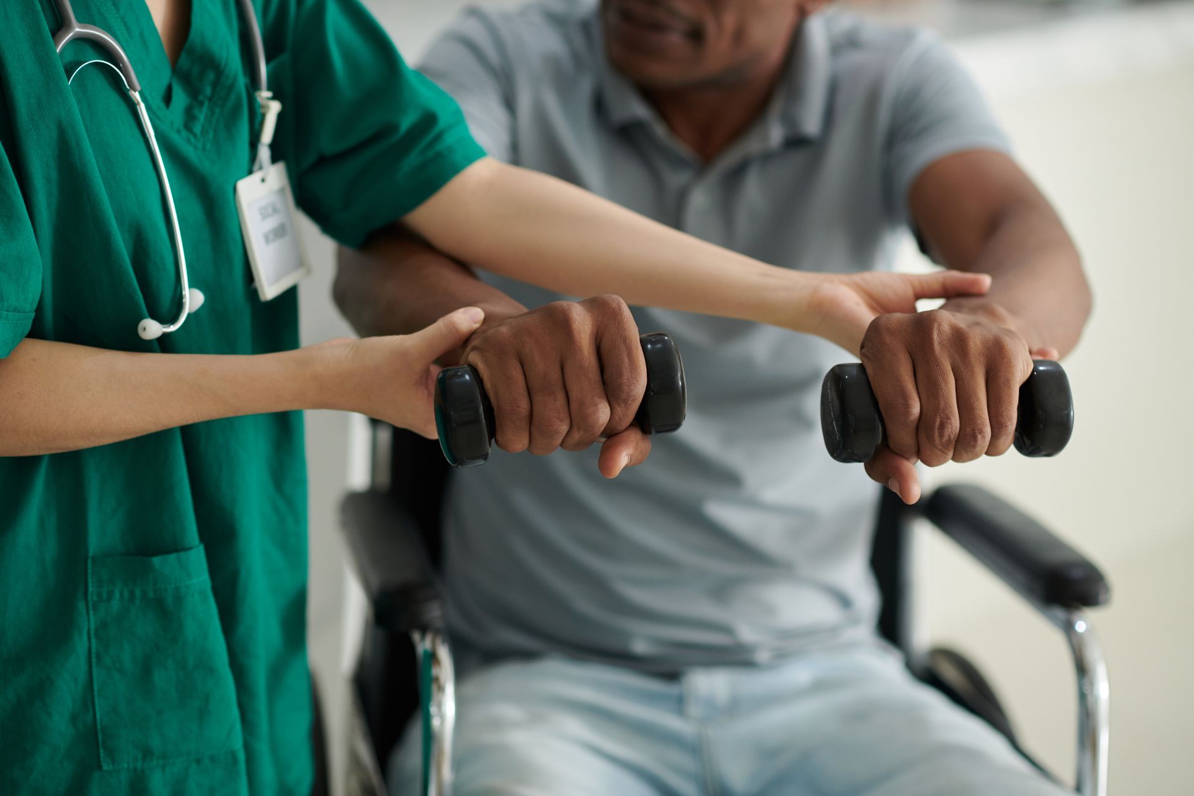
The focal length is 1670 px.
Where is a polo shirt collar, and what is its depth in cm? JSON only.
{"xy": [781, 110], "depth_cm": 159.8}
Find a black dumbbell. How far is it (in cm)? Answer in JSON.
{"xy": [867, 421], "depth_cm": 106.5}
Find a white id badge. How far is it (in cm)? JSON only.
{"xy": [270, 231], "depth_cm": 123.1}
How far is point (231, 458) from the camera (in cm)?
121.6
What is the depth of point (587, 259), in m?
1.288
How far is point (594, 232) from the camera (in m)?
1.289
